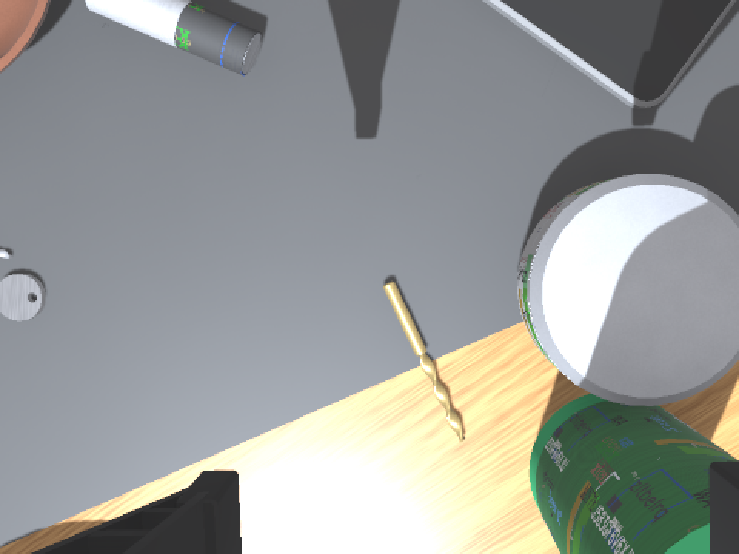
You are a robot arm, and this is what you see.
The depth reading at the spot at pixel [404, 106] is 12 inches.
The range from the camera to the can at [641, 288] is 10 inches.
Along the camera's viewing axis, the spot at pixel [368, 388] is 12 inches out.
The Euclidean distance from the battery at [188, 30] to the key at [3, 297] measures 5 inches.
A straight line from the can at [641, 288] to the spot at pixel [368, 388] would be 5 inches long.
